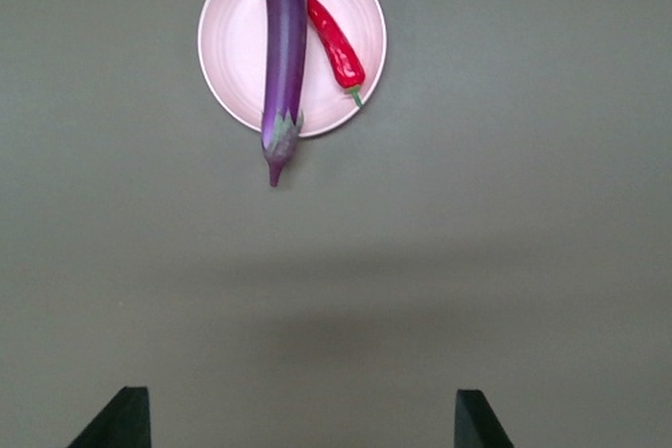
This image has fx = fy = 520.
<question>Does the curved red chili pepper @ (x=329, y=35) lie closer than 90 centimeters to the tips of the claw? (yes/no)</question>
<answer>yes</answer>
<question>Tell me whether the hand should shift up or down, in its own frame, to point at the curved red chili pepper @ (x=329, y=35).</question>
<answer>Shift up.</answer>
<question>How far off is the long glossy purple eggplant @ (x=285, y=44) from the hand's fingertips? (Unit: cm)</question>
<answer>Estimated at 39.9 centimeters.</answer>
